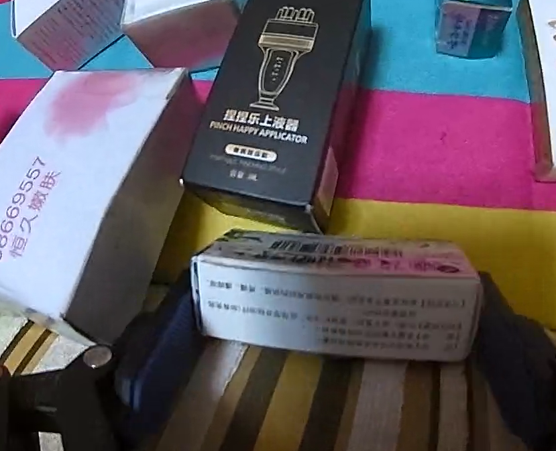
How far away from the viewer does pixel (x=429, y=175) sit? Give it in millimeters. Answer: 135 mm
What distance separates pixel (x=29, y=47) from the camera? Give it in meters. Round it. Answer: 0.15 m
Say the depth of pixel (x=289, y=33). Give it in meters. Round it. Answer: 0.11 m
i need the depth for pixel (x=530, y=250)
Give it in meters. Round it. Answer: 0.12 m
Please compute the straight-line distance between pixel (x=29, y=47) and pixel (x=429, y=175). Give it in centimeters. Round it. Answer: 18 cm
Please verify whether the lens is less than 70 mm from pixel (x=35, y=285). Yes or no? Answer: no
